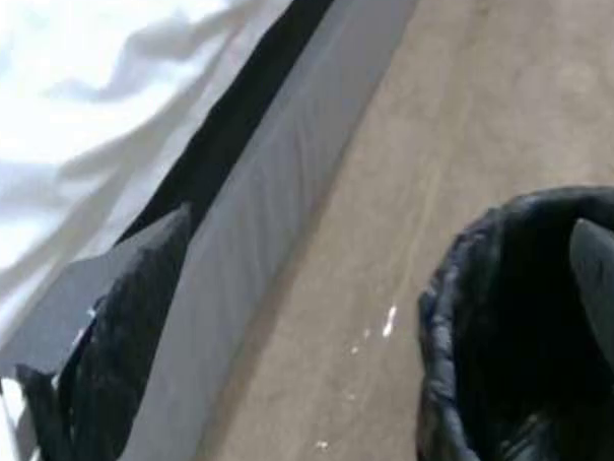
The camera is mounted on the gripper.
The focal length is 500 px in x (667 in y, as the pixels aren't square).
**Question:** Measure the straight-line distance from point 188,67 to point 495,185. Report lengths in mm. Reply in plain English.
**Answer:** It's about 548 mm.

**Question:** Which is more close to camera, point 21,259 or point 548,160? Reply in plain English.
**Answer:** Point 21,259 is in front.

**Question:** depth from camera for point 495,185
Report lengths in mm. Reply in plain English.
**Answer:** About 780 mm from the camera.

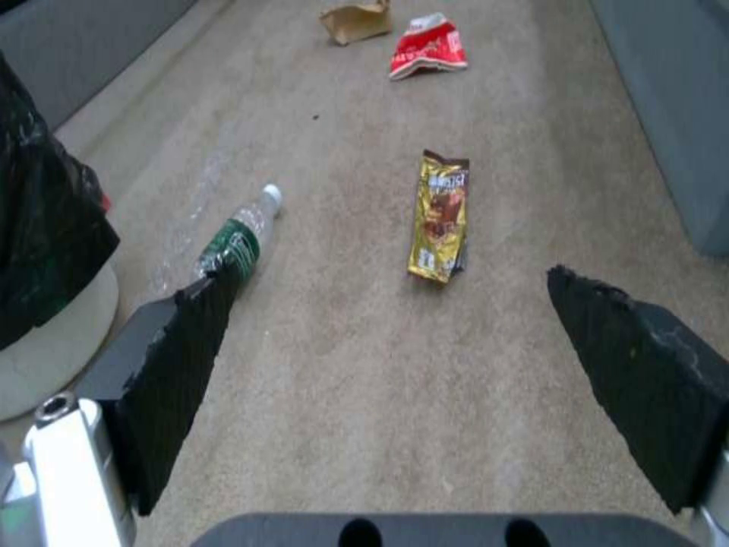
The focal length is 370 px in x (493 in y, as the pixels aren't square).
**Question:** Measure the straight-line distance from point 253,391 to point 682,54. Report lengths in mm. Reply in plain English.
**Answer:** It's about 609 mm.

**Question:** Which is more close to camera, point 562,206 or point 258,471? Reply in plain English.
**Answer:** Point 258,471 is in front.

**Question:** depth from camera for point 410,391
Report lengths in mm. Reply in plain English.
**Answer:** About 396 mm from the camera.

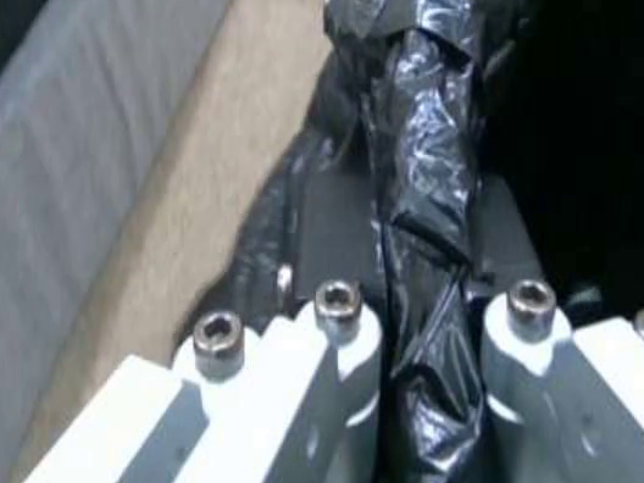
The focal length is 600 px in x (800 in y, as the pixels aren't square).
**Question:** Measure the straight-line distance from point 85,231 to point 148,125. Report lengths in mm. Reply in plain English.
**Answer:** It's about 107 mm.

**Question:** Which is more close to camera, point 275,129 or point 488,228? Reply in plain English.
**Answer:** Point 488,228 is in front.

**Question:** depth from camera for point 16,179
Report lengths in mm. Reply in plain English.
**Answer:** About 435 mm from the camera.

